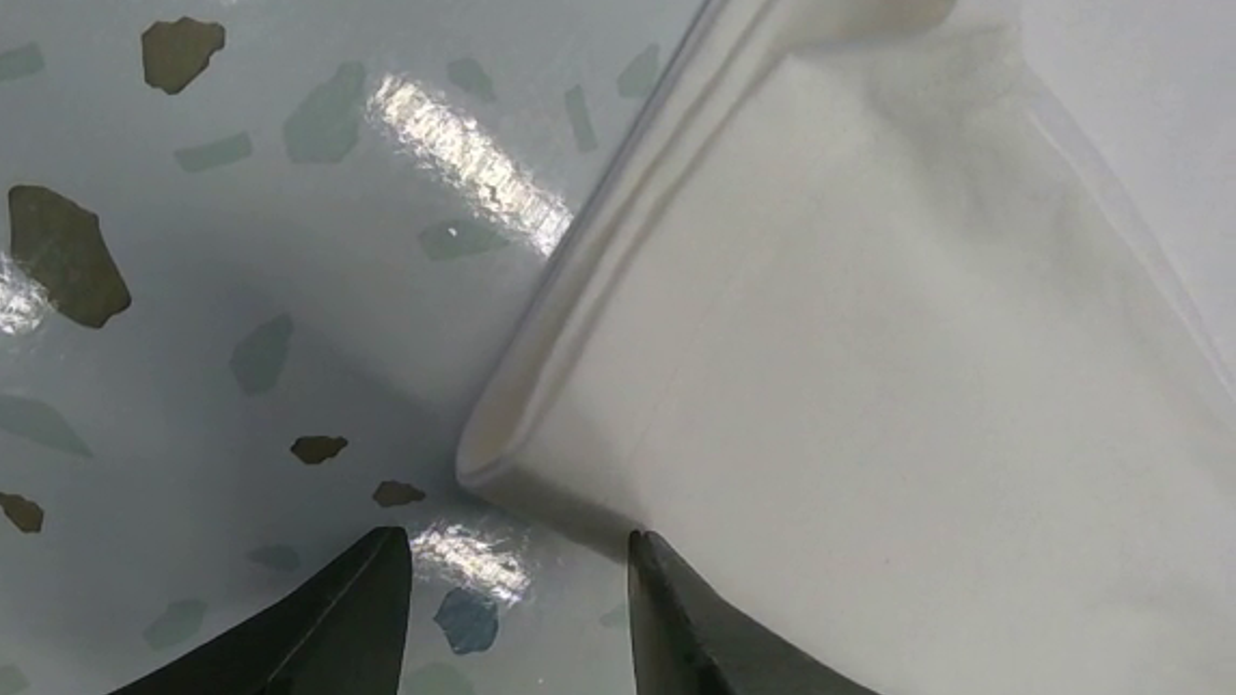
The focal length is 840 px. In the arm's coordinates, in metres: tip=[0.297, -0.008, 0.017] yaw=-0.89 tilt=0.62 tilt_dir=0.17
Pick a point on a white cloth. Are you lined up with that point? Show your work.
White cloth: at (861, 342)
Going straight down, the gripper lands at: (499, 523)
Gap right in the image ~ 0.078 m
Gap up in the image ~ 0.030 m
Image right, in the arm's axes = (cos(yaw), sin(yaw)) = (cos(-0.89), sin(-0.89)) = (0.629, -0.777)
Image up, in the arm's axes = (-sin(yaw), cos(yaw)) = (0.777, 0.629)
Move = gap right * image right + gap up * image up = 0.078 * (0.629, -0.777) + 0.030 * (0.777, 0.629) = (0.072, -0.042) m
Target = tip + move = (0.297, -0.008) + (0.072, -0.042) = (0.369, -0.050) m
Length of the move = sqrt(0.072**2 + (-0.042)**2) = 0.083 m
Lined up (within 0.02 m)? 0.083 >= 0.02, so no
